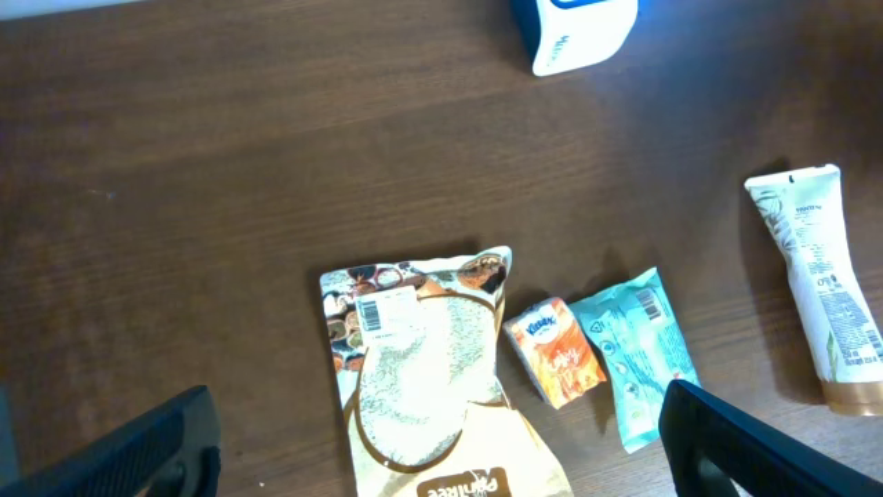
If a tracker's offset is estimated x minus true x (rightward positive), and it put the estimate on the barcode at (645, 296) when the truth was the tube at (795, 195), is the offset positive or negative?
negative
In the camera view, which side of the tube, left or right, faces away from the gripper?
right
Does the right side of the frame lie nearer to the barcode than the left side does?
yes
